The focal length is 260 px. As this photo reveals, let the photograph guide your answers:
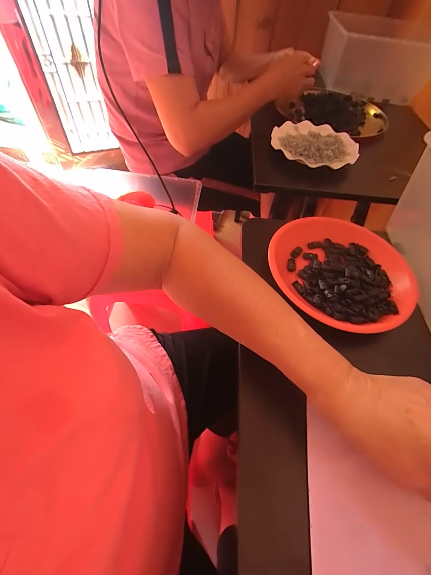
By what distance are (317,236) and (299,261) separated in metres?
0.06

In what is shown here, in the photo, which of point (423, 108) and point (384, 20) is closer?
point (423, 108)

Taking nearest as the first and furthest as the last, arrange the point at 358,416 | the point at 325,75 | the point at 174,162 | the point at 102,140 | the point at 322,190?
the point at 358,416 < the point at 322,190 < the point at 174,162 < the point at 325,75 < the point at 102,140

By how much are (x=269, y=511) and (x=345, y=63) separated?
3.454 ft

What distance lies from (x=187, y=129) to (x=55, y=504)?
619mm

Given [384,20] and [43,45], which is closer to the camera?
[384,20]

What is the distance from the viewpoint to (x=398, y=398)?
201 millimetres

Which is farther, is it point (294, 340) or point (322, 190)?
point (322, 190)

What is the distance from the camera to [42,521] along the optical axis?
143 mm

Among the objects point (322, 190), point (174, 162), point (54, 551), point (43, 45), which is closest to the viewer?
point (54, 551)

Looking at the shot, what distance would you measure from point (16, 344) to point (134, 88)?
2.344 ft

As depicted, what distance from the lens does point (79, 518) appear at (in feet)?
0.51

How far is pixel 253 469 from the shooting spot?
0.25m

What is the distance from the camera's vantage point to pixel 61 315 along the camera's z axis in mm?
171

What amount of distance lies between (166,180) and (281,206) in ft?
1.20

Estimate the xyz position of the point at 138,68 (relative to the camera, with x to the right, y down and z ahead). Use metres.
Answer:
(-0.157, -0.445, 0.526)

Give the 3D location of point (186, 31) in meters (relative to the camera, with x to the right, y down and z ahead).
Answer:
(-0.059, -0.520, 0.525)

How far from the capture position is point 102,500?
16.9 centimetres

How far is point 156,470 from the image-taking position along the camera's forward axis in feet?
0.82

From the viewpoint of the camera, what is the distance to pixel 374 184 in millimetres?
534

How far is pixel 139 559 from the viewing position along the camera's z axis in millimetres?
206

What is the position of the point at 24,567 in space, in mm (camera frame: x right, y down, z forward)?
(-98, 144, 133)

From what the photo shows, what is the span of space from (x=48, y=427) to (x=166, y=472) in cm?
17.9
